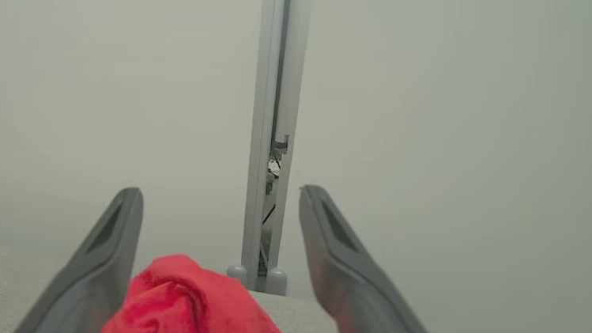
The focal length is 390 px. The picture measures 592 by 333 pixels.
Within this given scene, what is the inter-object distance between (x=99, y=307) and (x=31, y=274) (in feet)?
1.403

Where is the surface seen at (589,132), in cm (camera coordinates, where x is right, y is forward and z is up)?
(43.4, 67.1, 5.1)

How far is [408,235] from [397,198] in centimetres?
7.0

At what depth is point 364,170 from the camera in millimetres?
696

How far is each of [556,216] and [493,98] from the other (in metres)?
0.219

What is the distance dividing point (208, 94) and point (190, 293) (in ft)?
1.516

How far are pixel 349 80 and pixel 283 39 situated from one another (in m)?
0.128

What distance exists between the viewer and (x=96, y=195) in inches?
27.25

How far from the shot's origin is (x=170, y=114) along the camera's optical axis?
66.0 cm

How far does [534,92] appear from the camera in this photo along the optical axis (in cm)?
65.9

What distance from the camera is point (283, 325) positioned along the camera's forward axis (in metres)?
0.400

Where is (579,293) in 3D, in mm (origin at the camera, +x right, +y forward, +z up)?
(463, 736, -211)

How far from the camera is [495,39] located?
641mm

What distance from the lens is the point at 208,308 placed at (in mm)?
240

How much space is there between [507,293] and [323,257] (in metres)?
0.768

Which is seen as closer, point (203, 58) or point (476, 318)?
point (203, 58)

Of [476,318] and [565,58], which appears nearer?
[565,58]

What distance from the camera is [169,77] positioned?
64.3 cm

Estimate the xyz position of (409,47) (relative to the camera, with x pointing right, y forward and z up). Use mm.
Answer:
(171, 647, 185)

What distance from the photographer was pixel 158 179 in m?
0.688

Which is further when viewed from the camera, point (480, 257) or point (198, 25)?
point (480, 257)
